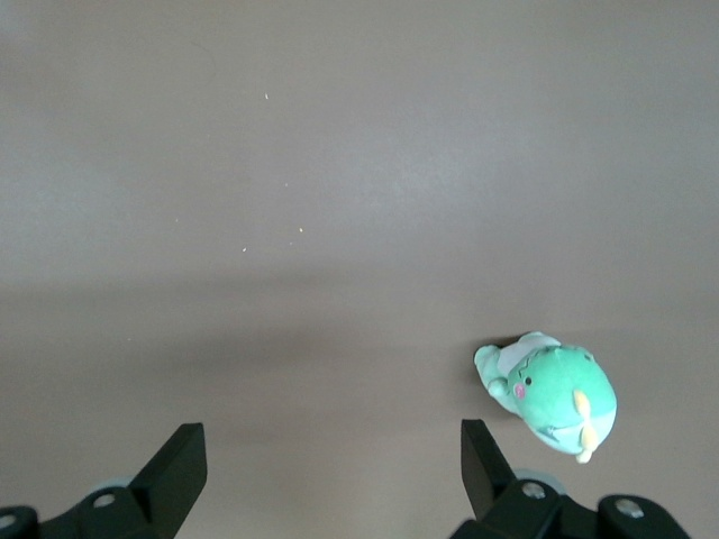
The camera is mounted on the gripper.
### Under 27 centimeters from my fingertips to the green plush dinosaur? Return a boolean.
False

